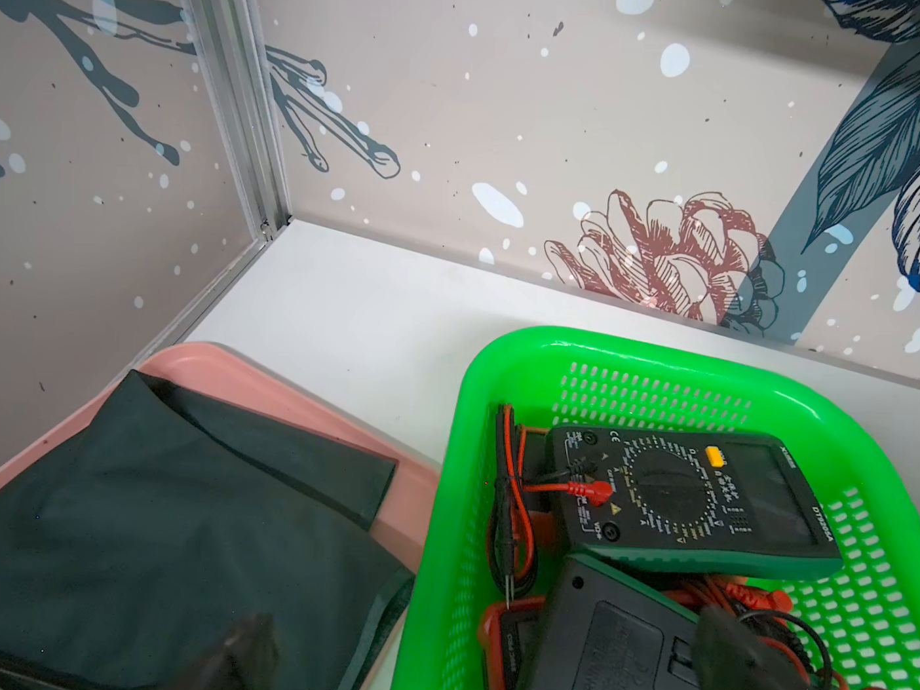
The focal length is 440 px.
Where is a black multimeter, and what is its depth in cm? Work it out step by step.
Pixel: (713, 504)
Endpoints: (690, 573), (697, 433)
Apparent size = sqrt((697 - 690)**2 + (573 - 433)**2) = 140 px
True size ~ 8.3 cm
Depth = focal length * true size / apparent size = 440 * 8.3 / 140 = 26.1 cm
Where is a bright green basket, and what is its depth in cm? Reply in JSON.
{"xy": [884, 611], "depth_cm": 23.9}
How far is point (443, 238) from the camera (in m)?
0.53
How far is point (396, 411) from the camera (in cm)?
36.3
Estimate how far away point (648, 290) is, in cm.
51.3
